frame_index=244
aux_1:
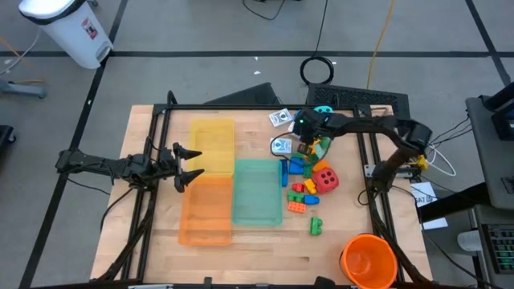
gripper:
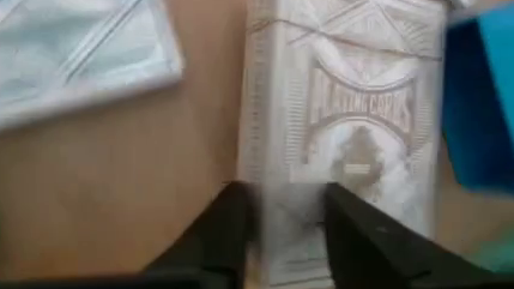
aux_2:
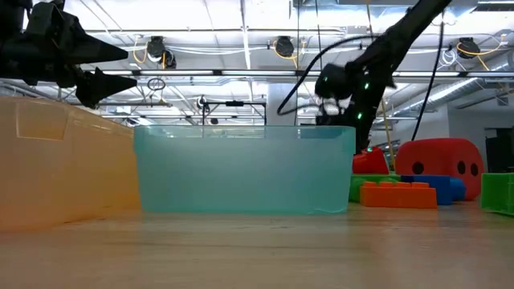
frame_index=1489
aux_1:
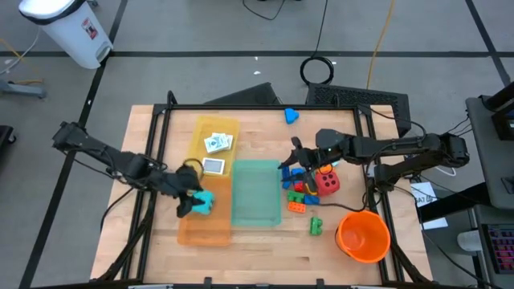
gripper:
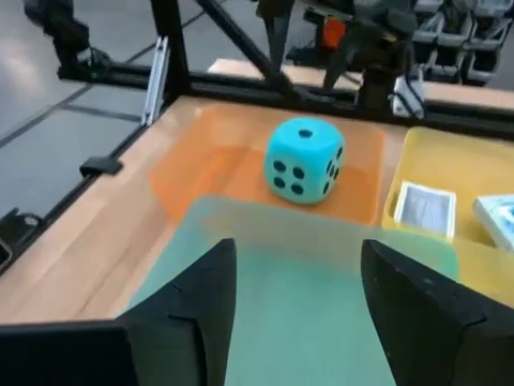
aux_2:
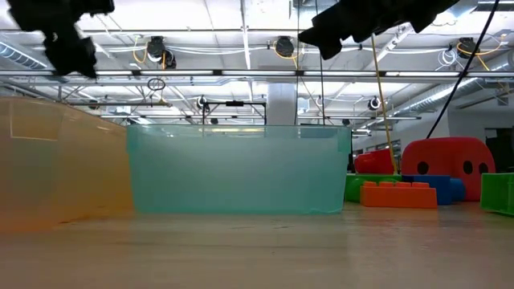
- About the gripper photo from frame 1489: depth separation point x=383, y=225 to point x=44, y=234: 8.0 cm
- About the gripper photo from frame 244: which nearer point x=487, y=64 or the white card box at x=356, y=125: The white card box at x=356, y=125
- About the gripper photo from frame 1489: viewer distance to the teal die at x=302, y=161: 39.6 cm
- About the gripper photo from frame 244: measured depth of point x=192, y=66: 13.7 cm
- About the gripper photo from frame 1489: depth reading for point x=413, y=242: 31.3 cm
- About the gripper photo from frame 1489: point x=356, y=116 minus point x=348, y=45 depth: 24.1 cm
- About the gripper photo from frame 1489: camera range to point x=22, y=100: 243.5 cm
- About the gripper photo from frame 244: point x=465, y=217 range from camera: 16.0 cm
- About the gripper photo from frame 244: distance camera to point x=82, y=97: 11.1 cm
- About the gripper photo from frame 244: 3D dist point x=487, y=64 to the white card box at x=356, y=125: 6.1 cm
